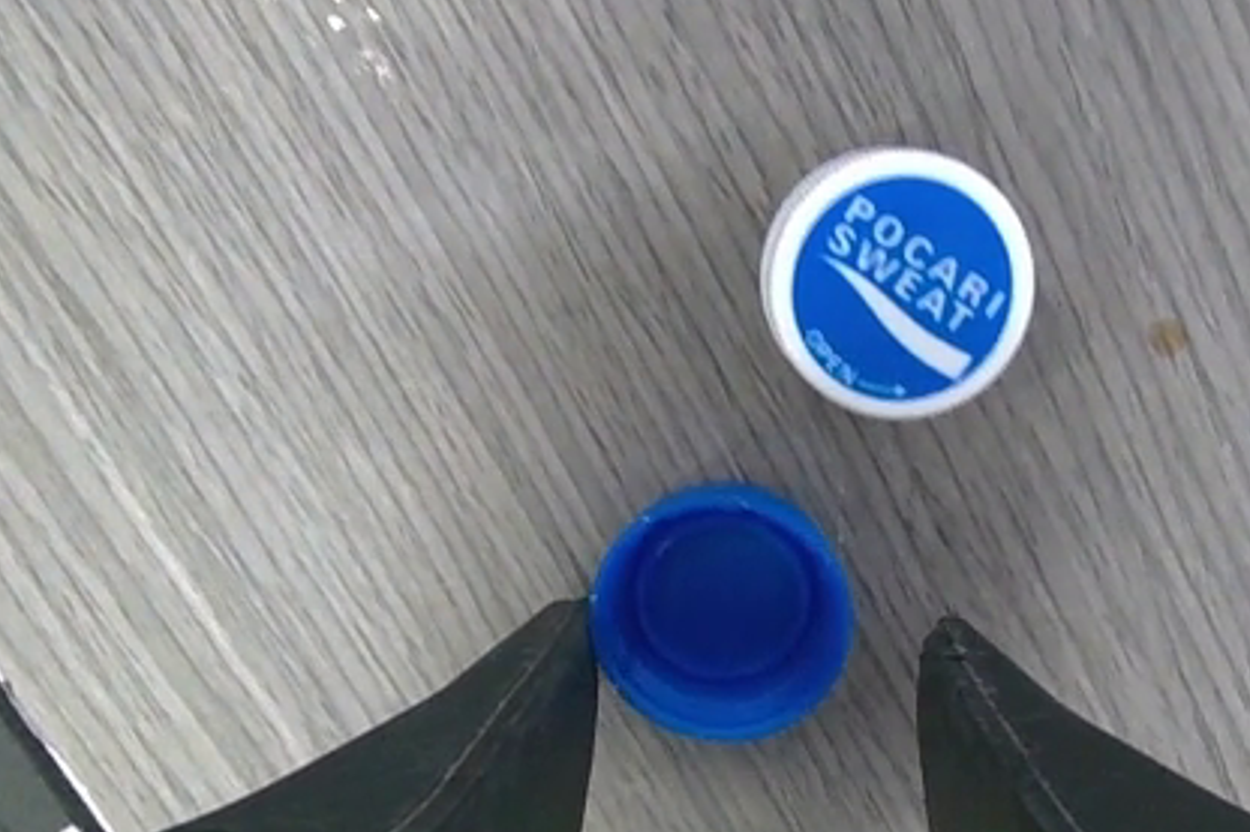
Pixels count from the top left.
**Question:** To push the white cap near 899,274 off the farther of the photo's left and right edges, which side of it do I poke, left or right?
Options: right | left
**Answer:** right

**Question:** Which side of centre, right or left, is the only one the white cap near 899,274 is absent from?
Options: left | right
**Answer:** left

